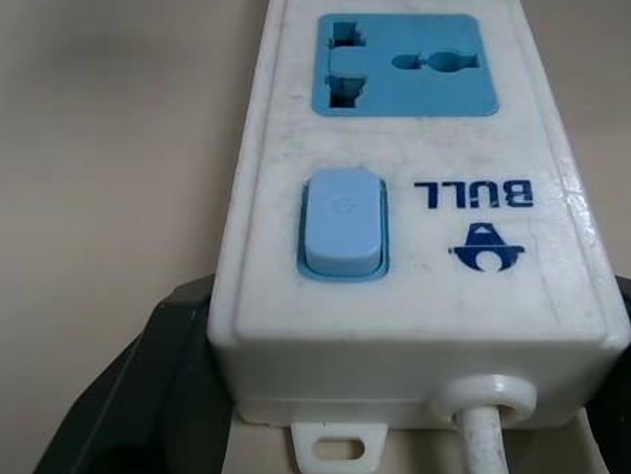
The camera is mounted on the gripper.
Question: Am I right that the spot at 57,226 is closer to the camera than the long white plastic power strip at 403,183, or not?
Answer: Nope

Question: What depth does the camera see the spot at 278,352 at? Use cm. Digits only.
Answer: 7.5

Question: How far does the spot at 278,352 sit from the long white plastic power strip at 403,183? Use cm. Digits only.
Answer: 3.3

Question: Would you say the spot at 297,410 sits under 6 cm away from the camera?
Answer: Nope

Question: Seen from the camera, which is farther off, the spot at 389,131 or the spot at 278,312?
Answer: spot at 389,131

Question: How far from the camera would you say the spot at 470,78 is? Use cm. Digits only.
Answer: 10.2

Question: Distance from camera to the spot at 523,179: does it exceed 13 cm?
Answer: Nope

